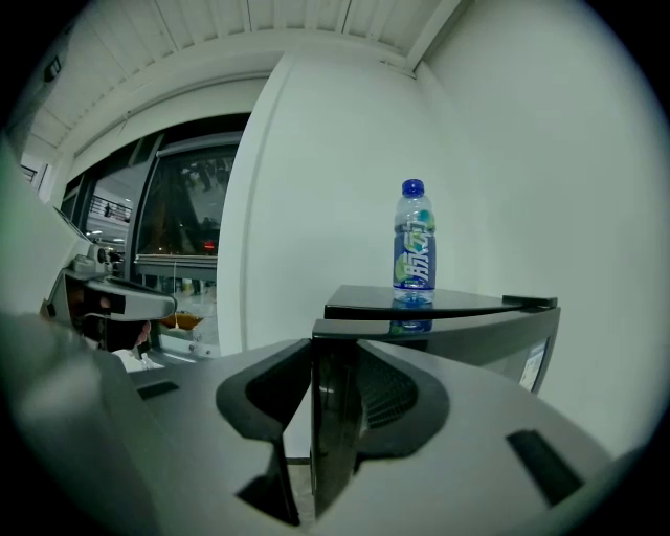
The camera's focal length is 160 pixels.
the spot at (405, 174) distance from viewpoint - 613 mm.
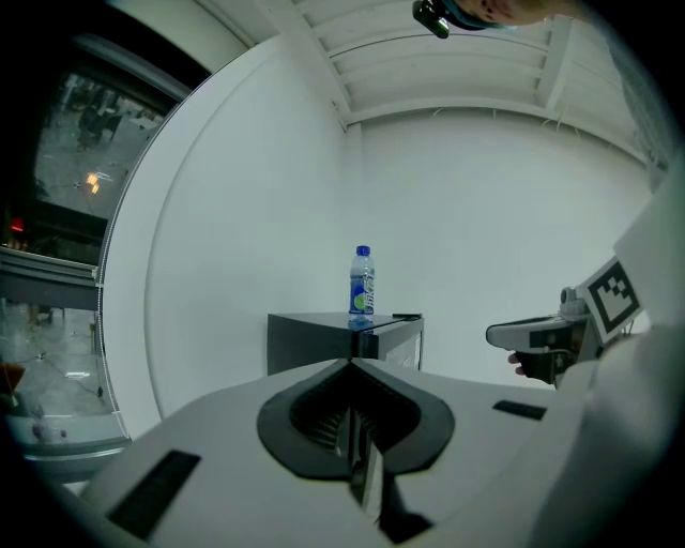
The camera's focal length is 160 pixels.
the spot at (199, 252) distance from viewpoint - 320 mm.
